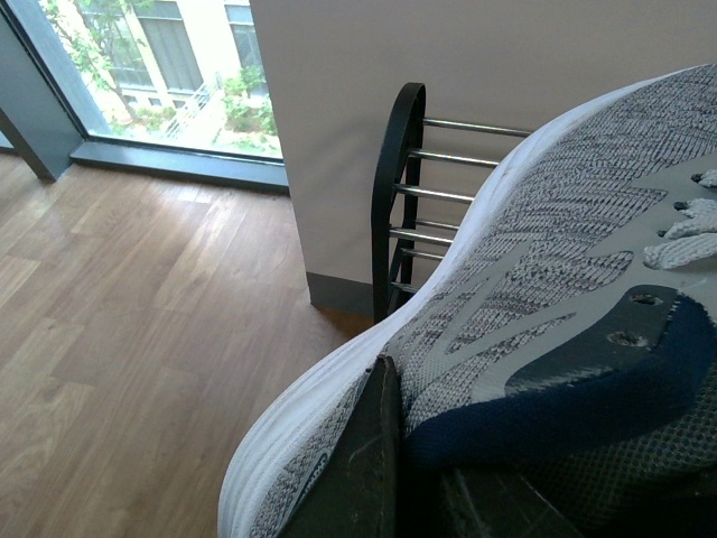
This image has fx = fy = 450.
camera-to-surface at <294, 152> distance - 62.7 cm
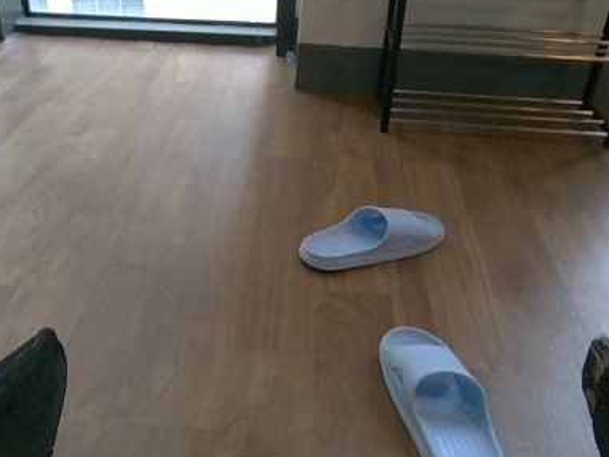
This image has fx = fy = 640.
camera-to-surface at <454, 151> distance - 127.5 cm
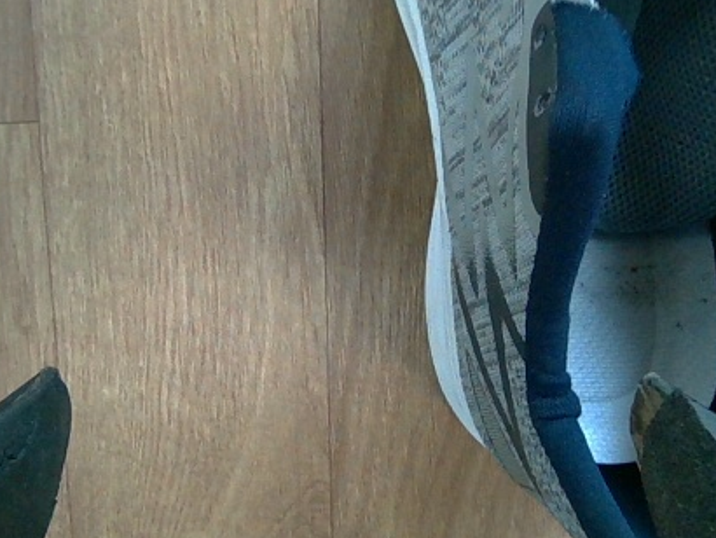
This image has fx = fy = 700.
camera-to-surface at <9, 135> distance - 24.7 cm
